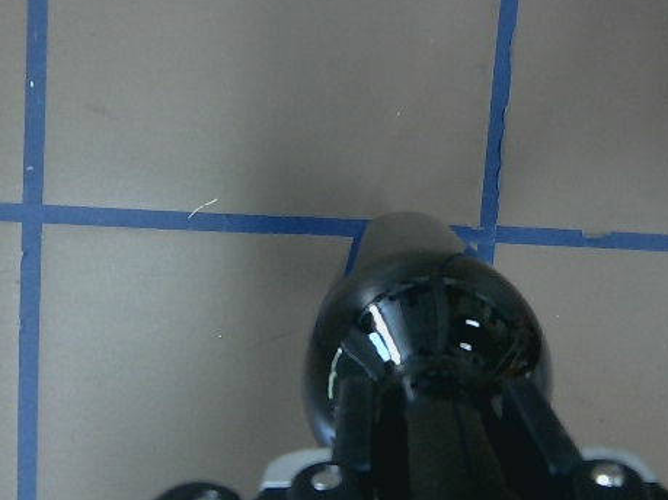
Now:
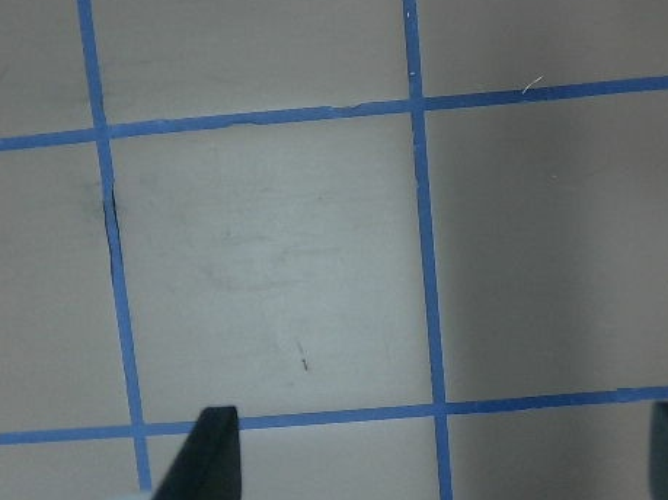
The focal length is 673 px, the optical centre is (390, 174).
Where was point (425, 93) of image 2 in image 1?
[46, 199]
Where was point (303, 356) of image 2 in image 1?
out of view
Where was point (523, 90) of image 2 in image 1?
[189, 214]
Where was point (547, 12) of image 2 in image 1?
[236, 111]
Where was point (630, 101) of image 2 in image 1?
[336, 247]
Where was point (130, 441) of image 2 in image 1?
out of view
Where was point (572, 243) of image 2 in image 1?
[236, 428]
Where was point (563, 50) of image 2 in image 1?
[252, 166]
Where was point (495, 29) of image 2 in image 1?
[158, 124]
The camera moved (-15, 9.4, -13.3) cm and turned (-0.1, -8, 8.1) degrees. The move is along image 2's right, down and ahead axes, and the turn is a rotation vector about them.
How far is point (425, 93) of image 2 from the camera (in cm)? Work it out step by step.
Same point in image 1: (46, 199)
Lens distortion: small
Corrected for the turn = (46, 199) rotated by (0.1, 8, -8.1) degrees = (163, 235)
Parallax in x = 163 - 425 = -262 px
Pixels from centre = 163 - 390 = -227 px
Depth = (focal length * move right - pixels from centre * move ahead) / parallax = (673 * (-15) - (-227) * (-13.3)) / (-262) = (-10095 - 3019.1) / (-262) = -13114.1 / (-262) = 50.1 cm
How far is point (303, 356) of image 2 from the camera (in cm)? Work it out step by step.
Same point in image 1: out of view, so can't triangulate
Depth by eye ~ 52.6 cm
